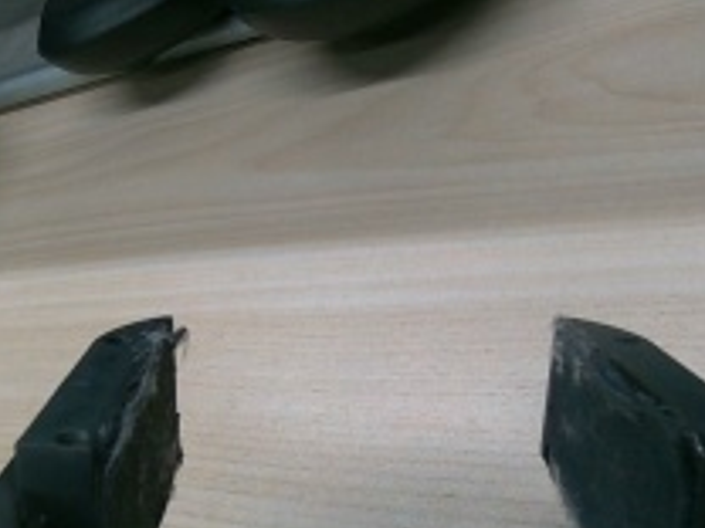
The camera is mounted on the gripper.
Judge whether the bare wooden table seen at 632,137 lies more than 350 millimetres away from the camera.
No.

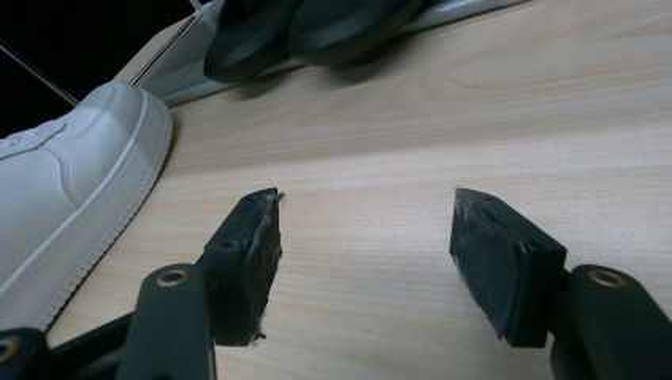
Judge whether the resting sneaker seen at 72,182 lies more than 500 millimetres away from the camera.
No.

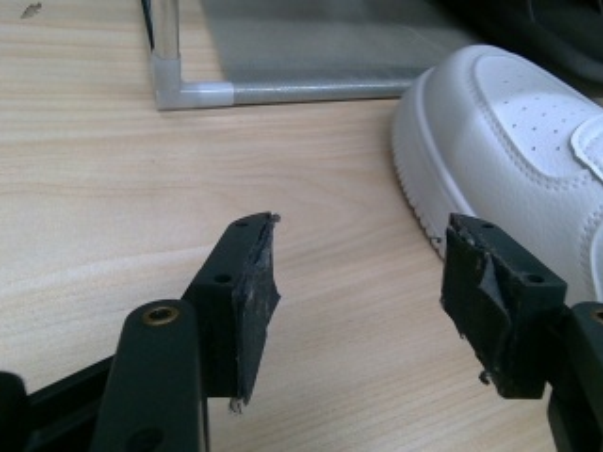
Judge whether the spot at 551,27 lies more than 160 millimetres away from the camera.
Yes.

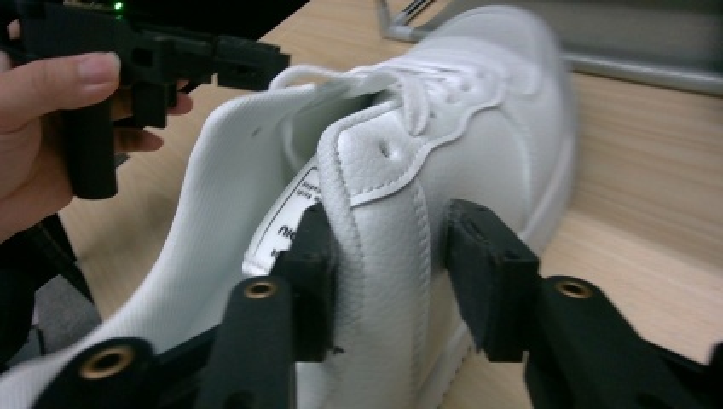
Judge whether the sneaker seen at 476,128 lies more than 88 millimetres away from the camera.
Yes.

